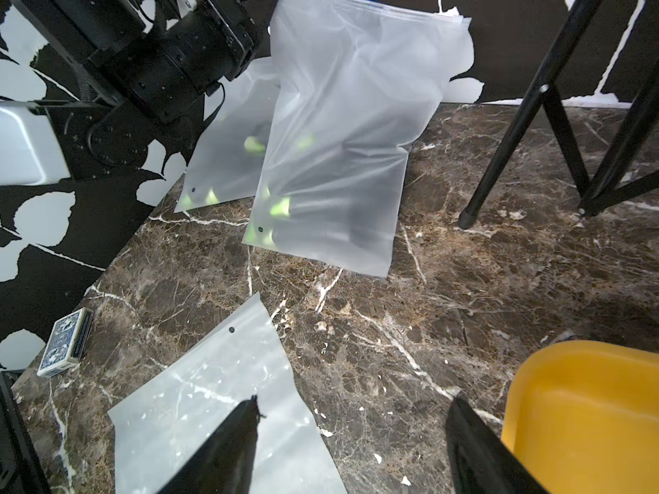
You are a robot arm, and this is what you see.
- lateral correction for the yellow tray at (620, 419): Right: 8.3 inches
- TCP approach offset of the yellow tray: 3.0 inches
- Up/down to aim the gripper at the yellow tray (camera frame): Down
